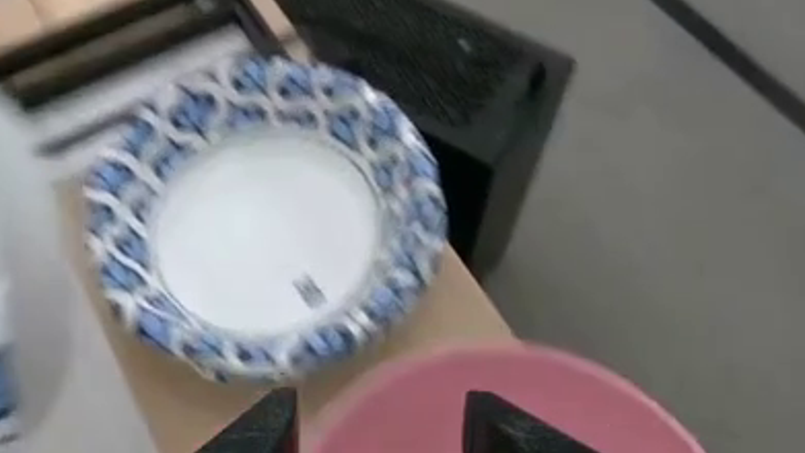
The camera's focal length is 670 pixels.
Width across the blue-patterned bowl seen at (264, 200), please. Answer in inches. 7.0 inches
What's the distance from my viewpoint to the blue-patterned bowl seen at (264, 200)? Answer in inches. 15.1 inches
